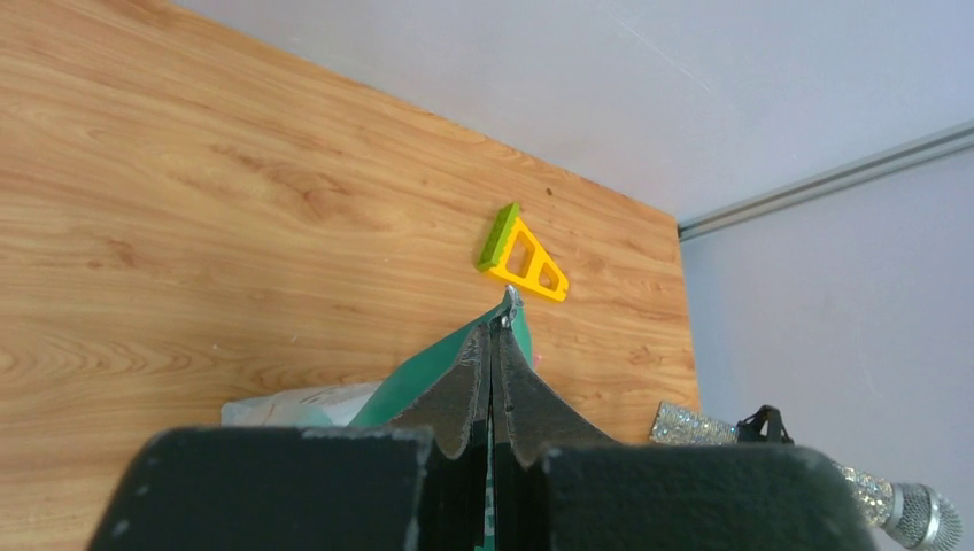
Determine how far the end effector tips are from the glittery microphone @ (904, 507). [m] Number only. Answer: 0.423
